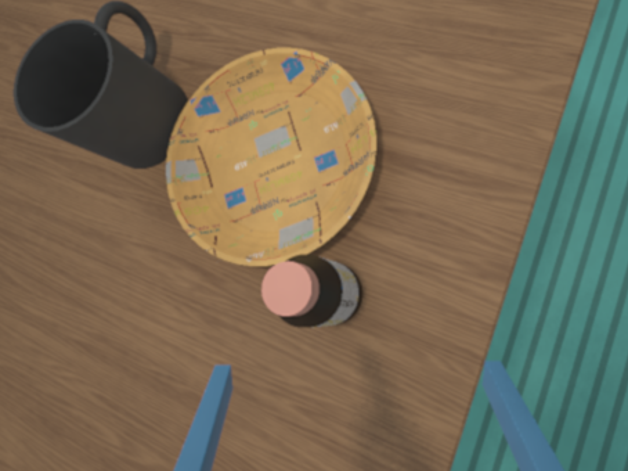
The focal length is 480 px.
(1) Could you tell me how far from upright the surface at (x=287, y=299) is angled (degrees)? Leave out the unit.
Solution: 90
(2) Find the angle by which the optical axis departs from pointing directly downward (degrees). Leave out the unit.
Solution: 21
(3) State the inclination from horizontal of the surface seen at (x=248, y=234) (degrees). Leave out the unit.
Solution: 35
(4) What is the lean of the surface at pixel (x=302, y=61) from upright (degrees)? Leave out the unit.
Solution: 46
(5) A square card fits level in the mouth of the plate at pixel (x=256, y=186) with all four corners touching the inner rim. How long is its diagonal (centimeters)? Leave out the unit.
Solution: 16.7
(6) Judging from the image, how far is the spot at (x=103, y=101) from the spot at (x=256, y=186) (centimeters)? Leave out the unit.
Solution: 12.6
